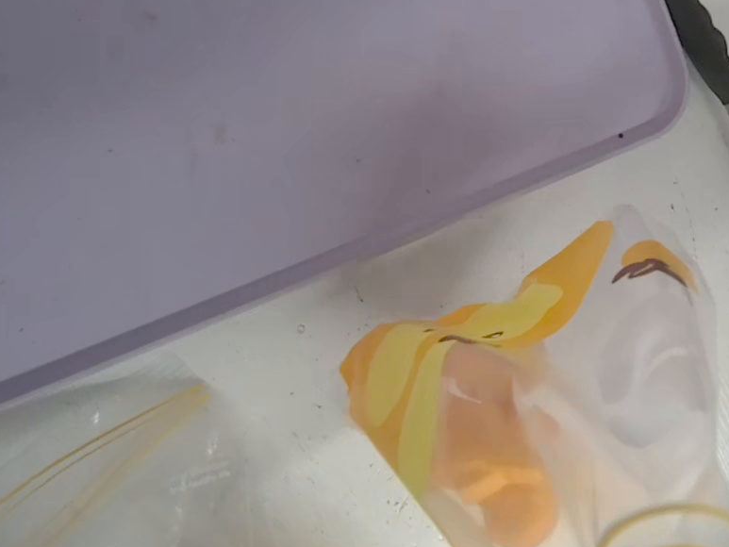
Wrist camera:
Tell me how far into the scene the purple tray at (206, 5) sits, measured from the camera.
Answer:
13.2 inches
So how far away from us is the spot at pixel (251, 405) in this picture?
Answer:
13.3 inches
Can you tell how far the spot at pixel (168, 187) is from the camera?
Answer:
13.2 inches
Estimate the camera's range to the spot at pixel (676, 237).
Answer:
13.5 inches
